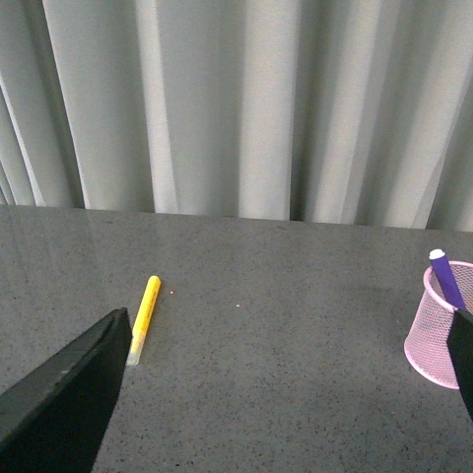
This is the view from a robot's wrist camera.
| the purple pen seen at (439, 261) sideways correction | 7 inches right |
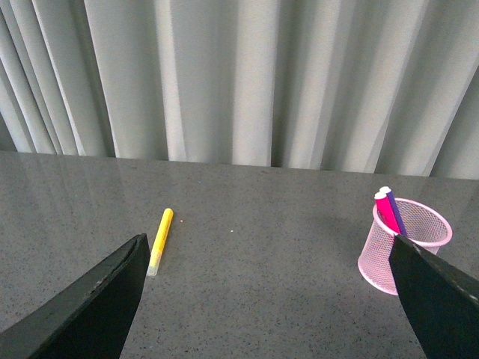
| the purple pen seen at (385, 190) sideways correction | 7 inches right |
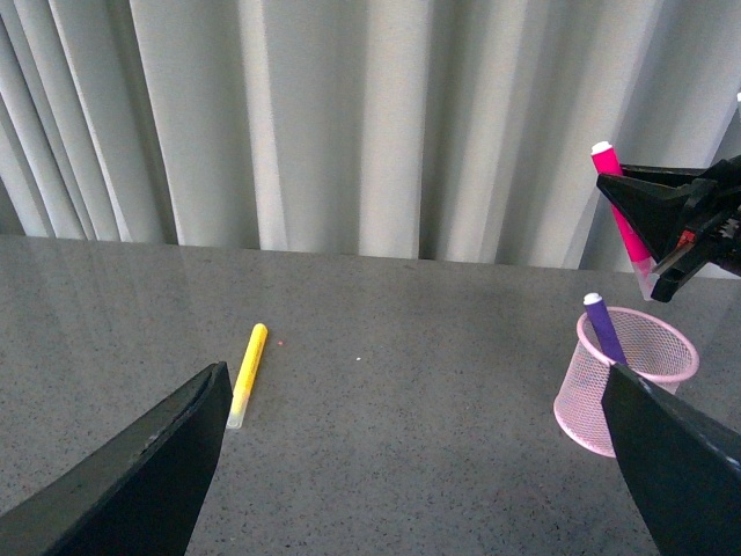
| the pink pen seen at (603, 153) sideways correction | 6 inches right |
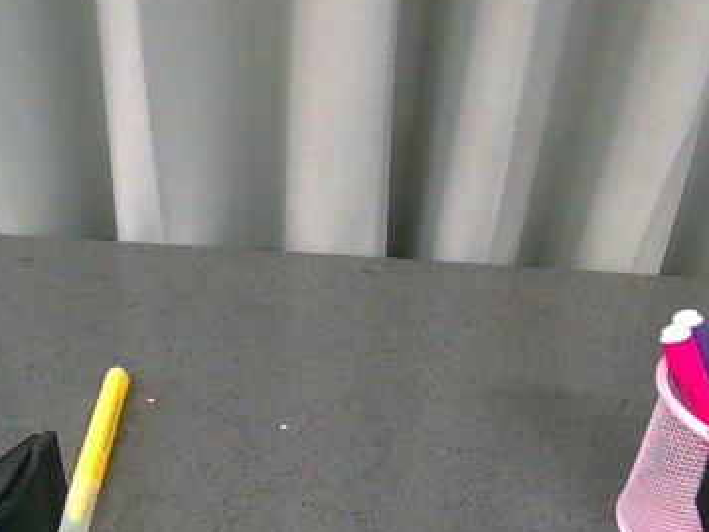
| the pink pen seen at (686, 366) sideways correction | 7 inches right |
